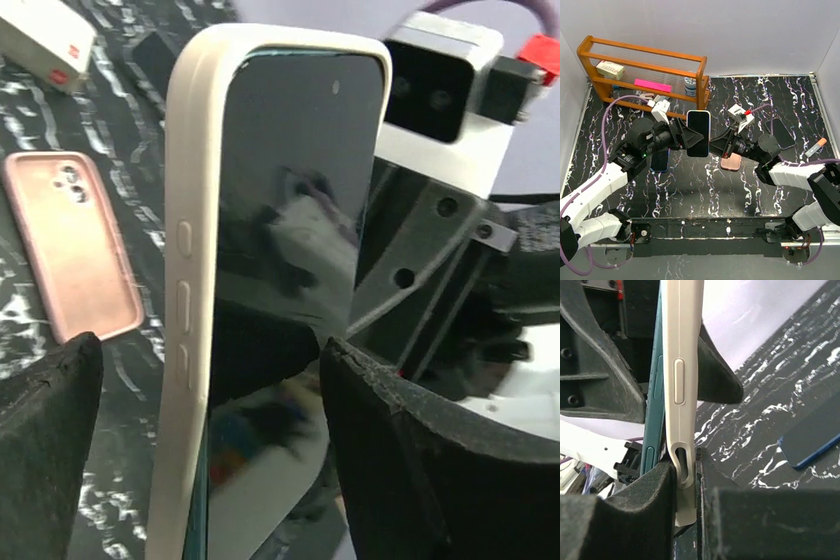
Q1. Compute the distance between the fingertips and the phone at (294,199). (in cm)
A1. 5.4

